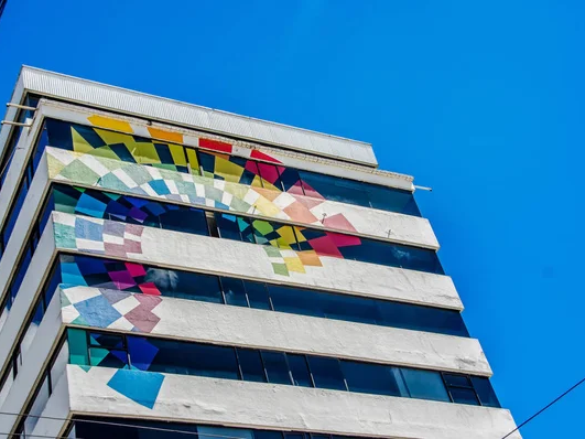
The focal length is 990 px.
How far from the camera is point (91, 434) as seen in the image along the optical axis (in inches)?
868

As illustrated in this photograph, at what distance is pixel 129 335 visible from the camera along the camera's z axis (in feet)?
79.3

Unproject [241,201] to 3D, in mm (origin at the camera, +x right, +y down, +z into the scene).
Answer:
(-1520, -545, 29651)

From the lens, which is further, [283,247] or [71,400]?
[283,247]

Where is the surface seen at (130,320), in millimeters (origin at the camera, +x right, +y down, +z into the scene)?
(-4014, 2498, 24485)

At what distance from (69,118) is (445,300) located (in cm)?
1263

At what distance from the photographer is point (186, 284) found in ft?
86.5

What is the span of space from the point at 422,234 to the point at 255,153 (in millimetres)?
6230

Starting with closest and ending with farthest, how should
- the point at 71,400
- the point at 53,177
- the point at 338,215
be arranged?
1. the point at 71,400
2. the point at 53,177
3. the point at 338,215

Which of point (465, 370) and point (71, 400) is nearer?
point (71, 400)

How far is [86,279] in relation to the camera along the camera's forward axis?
24.9 metres

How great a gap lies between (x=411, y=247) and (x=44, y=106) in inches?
485

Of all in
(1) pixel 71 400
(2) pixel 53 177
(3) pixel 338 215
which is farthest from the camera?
(3) pixel 338 215

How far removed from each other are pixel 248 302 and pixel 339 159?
9451 millimetres

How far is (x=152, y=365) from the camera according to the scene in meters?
23.9

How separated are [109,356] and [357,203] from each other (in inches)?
463

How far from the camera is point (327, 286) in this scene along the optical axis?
94.2ft

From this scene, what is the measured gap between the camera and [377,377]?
2732cm

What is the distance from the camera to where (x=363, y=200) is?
32.9 meters

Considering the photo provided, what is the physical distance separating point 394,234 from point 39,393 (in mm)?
12883

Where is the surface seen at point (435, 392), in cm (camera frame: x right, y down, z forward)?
(406, 489, 2805)

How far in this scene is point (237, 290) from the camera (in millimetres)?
26979
